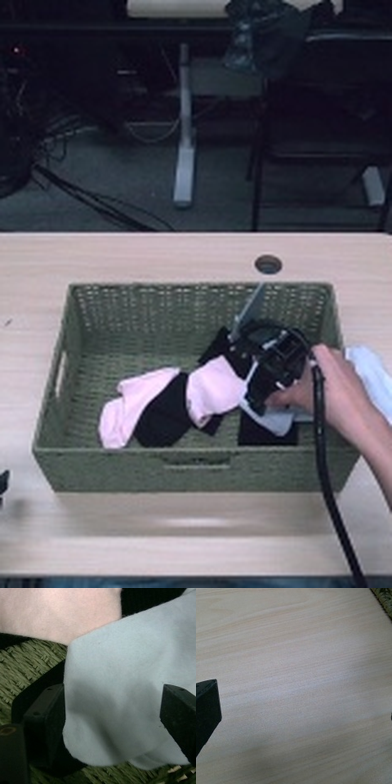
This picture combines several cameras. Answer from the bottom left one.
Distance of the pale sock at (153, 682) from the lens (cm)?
11
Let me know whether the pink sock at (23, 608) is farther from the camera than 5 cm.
yes
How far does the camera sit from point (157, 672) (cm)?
11
